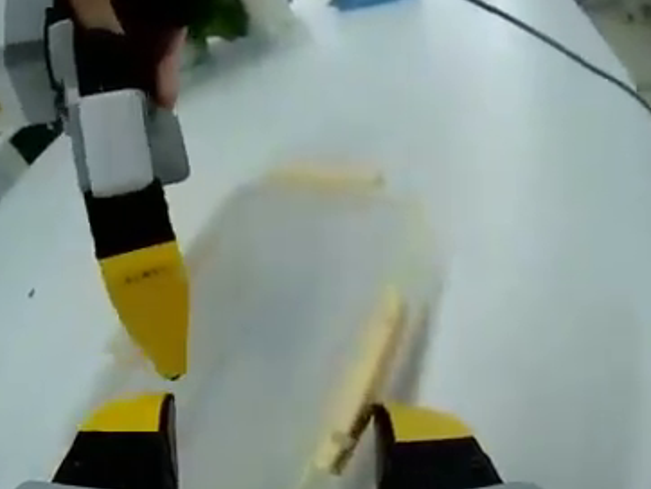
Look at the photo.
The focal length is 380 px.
Q: What is the depth value of the white table at pixel (533, 205)? (in mm) A rough figure will do. Just the number.
A: 212
Q: Which is nearest the camera out of point (175, 29) and point (570, 356)?
A: point (175, 29)
Q: i need the depth for point (374, 105)
(in mm) A rough figure will do. Just the number.
A: 347
